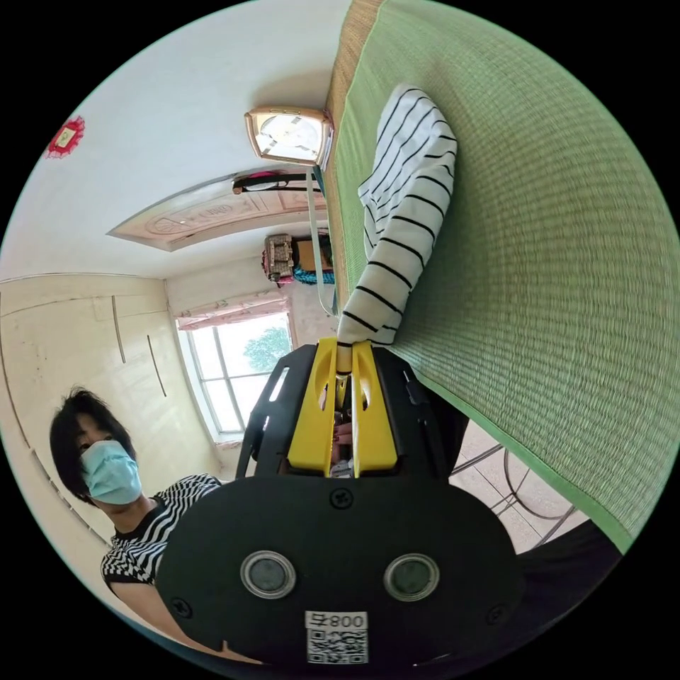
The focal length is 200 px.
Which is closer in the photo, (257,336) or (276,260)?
(276,260)

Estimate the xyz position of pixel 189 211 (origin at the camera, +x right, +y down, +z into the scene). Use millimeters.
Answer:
(-1255, -1130, 1131)

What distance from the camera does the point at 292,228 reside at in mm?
1992

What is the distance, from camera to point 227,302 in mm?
2755

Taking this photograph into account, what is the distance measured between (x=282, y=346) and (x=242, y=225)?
6.640 ft

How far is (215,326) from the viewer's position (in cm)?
300.1

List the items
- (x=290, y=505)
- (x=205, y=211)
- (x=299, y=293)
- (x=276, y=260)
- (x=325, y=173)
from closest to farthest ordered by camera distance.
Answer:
(x=290, y=505) < (x=325, y=173) < (x=205, y=211) < (x=276, y=260) < (x=299, y=293)

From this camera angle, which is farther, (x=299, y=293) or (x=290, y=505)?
(x=299, y=293)

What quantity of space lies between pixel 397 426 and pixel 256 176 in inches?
61.46

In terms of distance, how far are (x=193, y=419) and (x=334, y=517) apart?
171.30 inches

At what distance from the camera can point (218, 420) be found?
358.5 cm

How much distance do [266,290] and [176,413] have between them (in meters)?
2.64

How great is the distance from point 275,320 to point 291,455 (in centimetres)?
327.9

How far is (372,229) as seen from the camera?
0.38m

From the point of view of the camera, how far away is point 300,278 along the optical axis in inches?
101.19

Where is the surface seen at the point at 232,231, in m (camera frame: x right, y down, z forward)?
(-1.147, -1.230, 1.733)

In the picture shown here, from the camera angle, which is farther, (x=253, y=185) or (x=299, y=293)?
(x=299, y=293)

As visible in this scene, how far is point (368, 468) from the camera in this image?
0.06 meters

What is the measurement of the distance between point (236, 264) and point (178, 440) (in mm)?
3110

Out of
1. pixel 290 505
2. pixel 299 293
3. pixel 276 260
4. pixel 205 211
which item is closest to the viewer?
pixel 290 505

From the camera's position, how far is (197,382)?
3.23 metres

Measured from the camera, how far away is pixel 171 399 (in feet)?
8.44

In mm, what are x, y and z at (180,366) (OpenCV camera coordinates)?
(-2897, 355, 2924)
